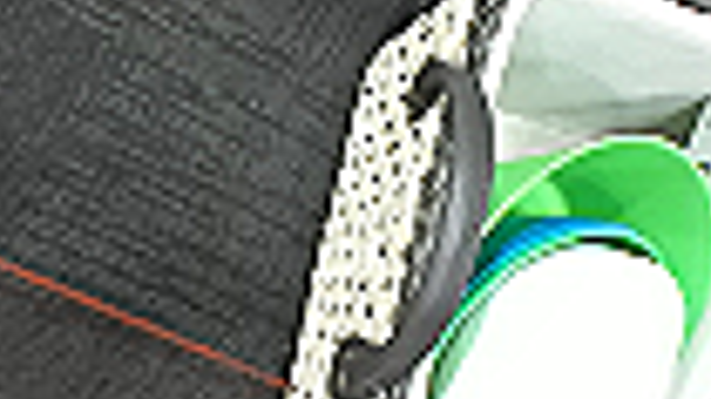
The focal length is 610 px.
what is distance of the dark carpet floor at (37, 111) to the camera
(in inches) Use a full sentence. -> As far as I can tell, the dark carpet floor at (37, 111) is 13.7 in from the camera.
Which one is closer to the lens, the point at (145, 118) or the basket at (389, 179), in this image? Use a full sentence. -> Of the two, the point at (145, 118) and the basket at (389, 179), the one nearest the camera is the basket at (389, 179).
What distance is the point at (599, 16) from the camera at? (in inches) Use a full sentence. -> The z-distance from the camera to the point at (599, 16) is 12.1 in.
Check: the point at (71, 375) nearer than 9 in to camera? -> no
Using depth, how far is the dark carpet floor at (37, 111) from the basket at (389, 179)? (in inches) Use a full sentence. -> The dark carpet floor at (37, 111) and the basket at (389, 179) sit about 8.0 in from each other.
